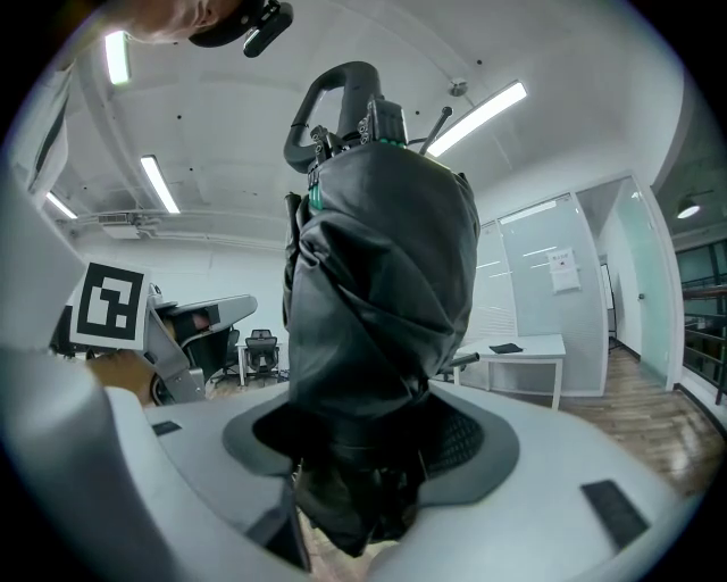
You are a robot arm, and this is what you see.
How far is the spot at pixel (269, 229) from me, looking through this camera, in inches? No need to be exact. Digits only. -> 136
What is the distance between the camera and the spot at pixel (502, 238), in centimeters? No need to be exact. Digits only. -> 206
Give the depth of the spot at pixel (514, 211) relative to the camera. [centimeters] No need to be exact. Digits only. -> 188
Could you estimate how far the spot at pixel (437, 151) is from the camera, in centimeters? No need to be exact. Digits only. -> 155
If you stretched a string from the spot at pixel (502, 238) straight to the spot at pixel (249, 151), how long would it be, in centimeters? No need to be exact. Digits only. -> 426
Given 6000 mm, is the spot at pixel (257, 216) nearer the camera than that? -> yes
